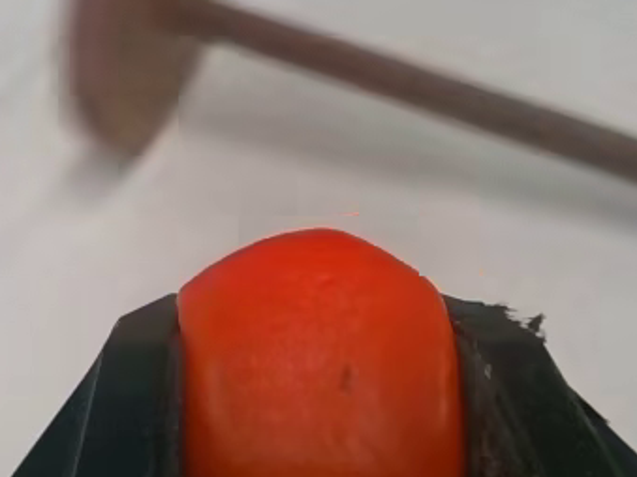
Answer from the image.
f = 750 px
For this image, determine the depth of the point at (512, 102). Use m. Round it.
Its depth is about 0.20 m.
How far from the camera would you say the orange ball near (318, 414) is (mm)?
The depth is 74 mm.
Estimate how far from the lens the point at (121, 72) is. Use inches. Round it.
Around 8 in.
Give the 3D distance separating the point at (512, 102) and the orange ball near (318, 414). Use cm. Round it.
About 15 cm apart.
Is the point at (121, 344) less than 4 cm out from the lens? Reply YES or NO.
NO.
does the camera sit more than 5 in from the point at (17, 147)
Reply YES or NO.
YES.
